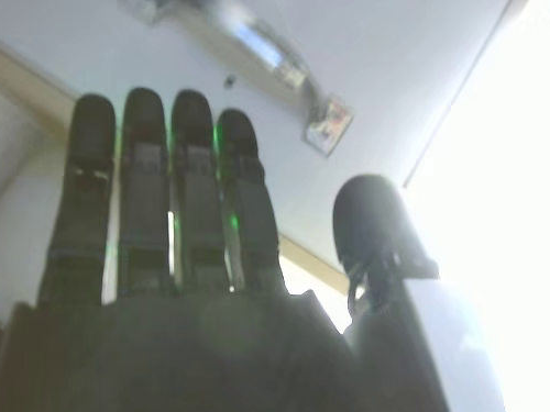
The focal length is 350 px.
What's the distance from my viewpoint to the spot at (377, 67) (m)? 0.22 meters.
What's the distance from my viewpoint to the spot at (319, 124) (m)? 0.21 meters.
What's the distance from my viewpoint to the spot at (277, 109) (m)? 0.21 meters.
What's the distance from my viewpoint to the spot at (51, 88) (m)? 0.17 meters.
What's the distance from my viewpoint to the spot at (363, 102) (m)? 0.22 meters.
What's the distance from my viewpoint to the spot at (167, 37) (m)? 0.20 meters.
